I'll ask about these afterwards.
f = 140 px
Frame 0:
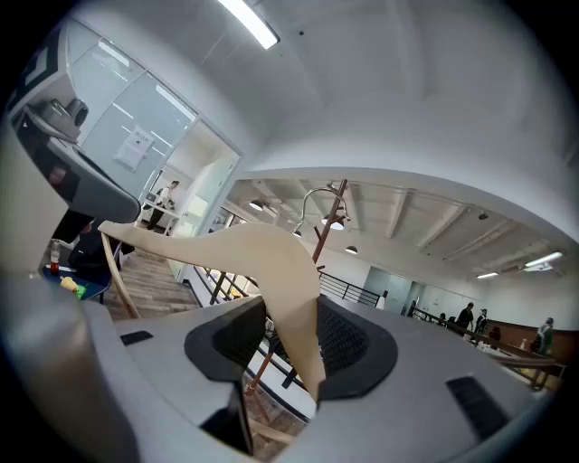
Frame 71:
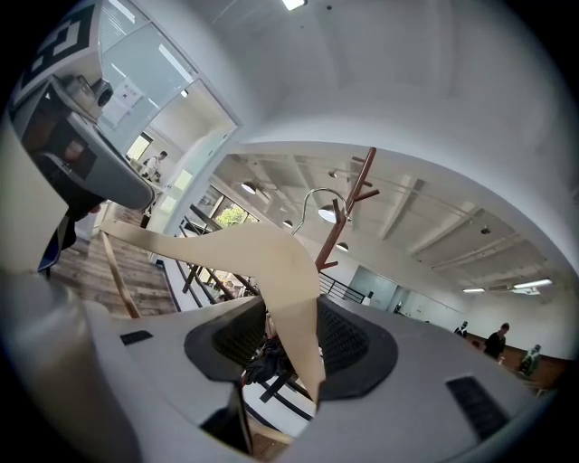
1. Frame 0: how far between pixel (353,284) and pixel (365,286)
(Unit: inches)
24.0
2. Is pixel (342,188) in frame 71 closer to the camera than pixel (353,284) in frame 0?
yep
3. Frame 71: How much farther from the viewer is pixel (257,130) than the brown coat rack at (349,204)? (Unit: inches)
55.2
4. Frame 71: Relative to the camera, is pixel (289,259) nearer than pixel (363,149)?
yep
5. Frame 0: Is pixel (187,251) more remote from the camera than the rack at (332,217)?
nope
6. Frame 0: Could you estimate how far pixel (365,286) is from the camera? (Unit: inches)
227.9
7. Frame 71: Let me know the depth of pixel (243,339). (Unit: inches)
3.1
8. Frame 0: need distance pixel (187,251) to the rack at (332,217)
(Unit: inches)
31.1
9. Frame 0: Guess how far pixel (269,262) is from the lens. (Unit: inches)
4.2
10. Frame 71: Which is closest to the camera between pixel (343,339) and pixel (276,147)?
pixel (343,339)
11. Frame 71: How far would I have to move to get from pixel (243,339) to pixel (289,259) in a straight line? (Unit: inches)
2.8
